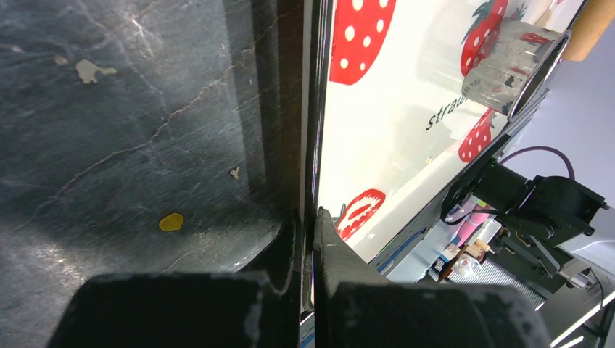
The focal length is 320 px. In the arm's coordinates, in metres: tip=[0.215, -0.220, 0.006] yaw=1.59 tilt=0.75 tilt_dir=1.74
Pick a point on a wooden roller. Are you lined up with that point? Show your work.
Wooden roller: pixel (596, 16)
Spot straight below the gripper: (303, 209)
Error right in the image ≈ 0.371 m
Error up in the image ≈ 0.014 m
Image right, in the arm's axes = (cos(yaw), sin(yaw)) = (cos(1.59), sin(1.59)) = (-0.019, 1.000)
Image up, in the arm's axes = (-sin(yaw), cos(yaw)) = (-1.000, -0.019)
Move = error right · image right + error up · image up = 0.371 · (-0.019, 1.000) + 0.014 · (-1.000, -0.019) = (-0.021, 0.371) m
Goal = tip + move = (0.215, -0.220) + (-0.021, 0.371) = (0.194, 0.151) m
Length of the move = √((-0.021)² + 0.371²) = 0.372 m
Lined up (within 0.02 m)? 0.372 ≥ 0.02, so no
